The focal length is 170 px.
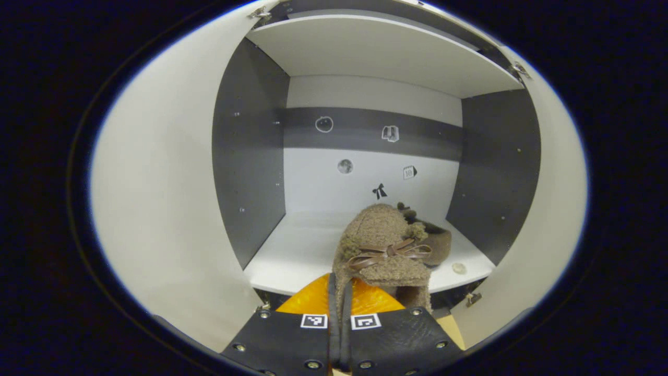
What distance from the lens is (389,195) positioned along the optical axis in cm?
44.2

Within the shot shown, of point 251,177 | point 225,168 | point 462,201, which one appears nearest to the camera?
point 225,168

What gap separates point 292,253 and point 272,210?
0.124 m

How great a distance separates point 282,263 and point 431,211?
450 mm

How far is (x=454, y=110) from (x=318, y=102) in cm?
40.3

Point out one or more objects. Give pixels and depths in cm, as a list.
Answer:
- back panel [365, 172]: 42.1 cm
- shoe cabinet [251, 156]: 24.7 cm
- white shelf [302, 251]: 30.7 cm

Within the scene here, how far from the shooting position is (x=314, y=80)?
33.9 cm

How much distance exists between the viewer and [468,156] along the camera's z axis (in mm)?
351

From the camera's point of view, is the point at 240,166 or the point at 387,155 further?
the point at 387,155

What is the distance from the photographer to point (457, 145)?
0.387 meters

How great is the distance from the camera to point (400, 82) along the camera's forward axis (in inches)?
13.30

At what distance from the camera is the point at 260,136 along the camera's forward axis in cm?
26.7

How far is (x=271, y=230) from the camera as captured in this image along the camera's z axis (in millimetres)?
359

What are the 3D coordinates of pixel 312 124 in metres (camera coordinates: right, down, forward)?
(-0.057, -0.183, 0.377)

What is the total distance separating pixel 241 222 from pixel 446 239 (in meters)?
0.337

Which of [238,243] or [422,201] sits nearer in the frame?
[238,243]

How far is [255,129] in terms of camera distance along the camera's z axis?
246 millimetres

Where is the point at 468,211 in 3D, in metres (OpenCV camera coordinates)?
(0.367, 0.066, 0.347)
